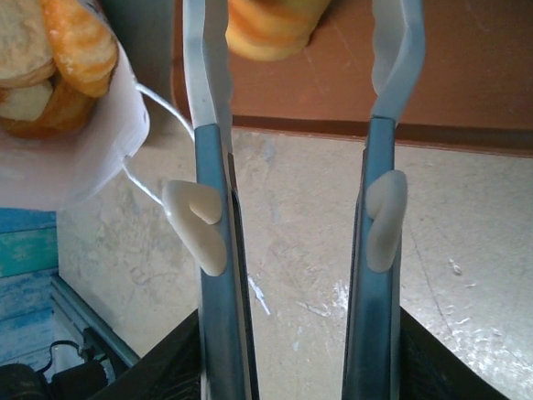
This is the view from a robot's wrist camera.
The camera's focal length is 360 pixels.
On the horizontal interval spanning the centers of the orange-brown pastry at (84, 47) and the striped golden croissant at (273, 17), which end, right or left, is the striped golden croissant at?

Right

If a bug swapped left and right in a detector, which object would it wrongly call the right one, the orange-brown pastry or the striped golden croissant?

The orange-brown pastry

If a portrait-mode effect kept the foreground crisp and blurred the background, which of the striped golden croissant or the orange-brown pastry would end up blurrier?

The orange-brown pastry

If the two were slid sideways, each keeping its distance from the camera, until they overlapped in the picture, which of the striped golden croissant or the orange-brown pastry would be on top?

The striped golden croissant

